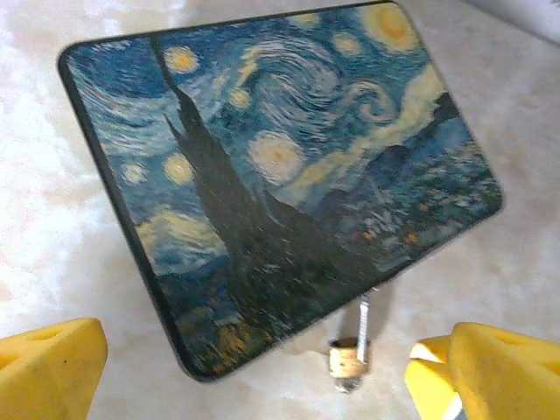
(1) How far back from the lens is the padlock located at column 348, row 360? [cm]
Solution: Around 25.5 cm.
(2) Which of the point at column 506, row 378 and the point at column 134, row 273 is the camera farther from?
Solution: the point at column 134, row 273
(3) Checking: how far is the point at column 204, row 262 from my camera right now? [cm]
Solution: Its depth is about 16.4 cm.
